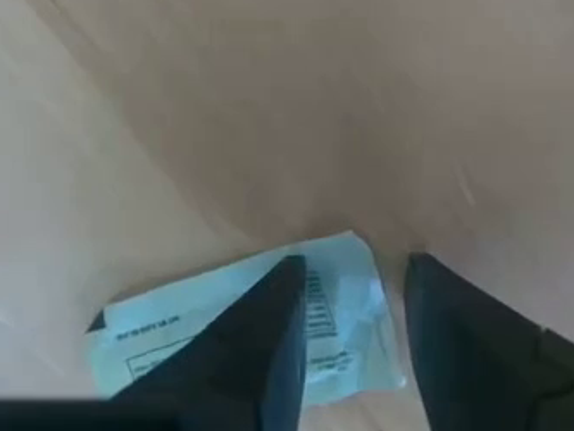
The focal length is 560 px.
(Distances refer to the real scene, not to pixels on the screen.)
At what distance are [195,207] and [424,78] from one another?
0.04 meters

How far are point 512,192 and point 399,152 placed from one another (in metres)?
0.02

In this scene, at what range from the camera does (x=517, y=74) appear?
0.08m

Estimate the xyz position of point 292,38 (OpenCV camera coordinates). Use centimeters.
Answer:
(0.1, -2.6, 8.2)

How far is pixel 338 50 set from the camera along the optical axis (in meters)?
0.08

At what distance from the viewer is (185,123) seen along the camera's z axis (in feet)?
0.29

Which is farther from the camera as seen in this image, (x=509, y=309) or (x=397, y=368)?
(x=397, y=368)

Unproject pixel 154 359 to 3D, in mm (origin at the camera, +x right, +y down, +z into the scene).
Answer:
(-25, 27, 108)

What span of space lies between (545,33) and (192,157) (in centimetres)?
5.7

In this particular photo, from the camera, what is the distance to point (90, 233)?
10.0 cm

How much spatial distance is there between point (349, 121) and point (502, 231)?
3.2 cm

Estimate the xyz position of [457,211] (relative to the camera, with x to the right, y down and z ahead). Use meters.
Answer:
(0.028, -0.001, 0.091)

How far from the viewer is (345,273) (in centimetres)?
9.7

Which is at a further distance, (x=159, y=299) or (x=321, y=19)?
(x=159, y=299)

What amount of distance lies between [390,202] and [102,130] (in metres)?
0.05

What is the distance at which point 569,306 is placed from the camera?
3.81 inches

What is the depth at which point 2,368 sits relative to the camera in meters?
0.11

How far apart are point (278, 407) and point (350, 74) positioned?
4.8 cm

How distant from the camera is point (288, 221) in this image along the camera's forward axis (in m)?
0.10

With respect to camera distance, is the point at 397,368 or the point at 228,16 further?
the point at 397,368

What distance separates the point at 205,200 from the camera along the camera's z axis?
9.5 centimetres
